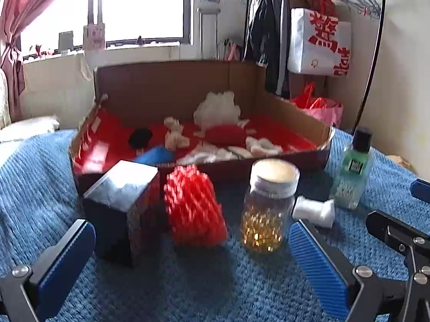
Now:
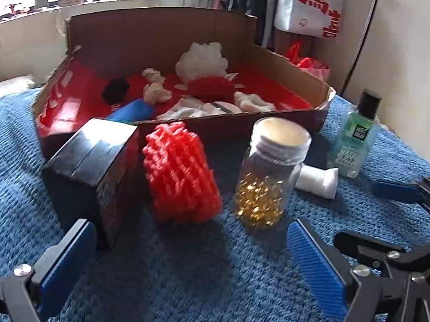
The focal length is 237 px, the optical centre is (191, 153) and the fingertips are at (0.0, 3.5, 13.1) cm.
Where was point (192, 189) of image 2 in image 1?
[202, 219]
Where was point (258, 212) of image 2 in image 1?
[259, 238]
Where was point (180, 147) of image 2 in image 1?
[193, 185]
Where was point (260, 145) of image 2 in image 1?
[257, 183]
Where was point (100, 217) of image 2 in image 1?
[128, 239]
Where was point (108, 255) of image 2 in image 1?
[131, 271]
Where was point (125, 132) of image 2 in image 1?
[150, 173]
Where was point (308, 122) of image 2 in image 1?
[311, 161]
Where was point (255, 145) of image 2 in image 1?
[253, 184]
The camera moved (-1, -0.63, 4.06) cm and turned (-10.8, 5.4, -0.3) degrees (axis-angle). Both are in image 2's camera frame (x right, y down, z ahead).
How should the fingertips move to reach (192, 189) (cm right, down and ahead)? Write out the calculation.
Same point in image 1: (202, 219)
Lens distortion: too large to triangulate
Depth ≈ 15.2 cm
Right of the camera = (x - centre x) × depth / focal length = (192 - 191) × 15.2 / 237 = 0.1 cm
Down from the camera = (y - centre y) × depth / focal length = (189 - 153) × 15.2 / 237 = 2.3 cm
Offset = (right, down, depth) - fingertips = (0.1, 2.3, 15.2) - (0.0, 3.5, 13.1) = (0.1, -1.2, 2.1) cm
Between the fingers? no
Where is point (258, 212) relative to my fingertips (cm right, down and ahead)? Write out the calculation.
Same point in image 1: (259, 238)
Lens distortion: too large to triangulate
Depth ≈ 17.0 cm
Right of the camera ≈ 5.1 cm
Down from the camera ≈ 4.4 cm
Offset = (right, down, depth) - fingertips = (5.1, 4.4, 17.0) - (0.0, 3.5, 13.1) = (5.1, 0.9, 3.9) cm
Between the fingers? no
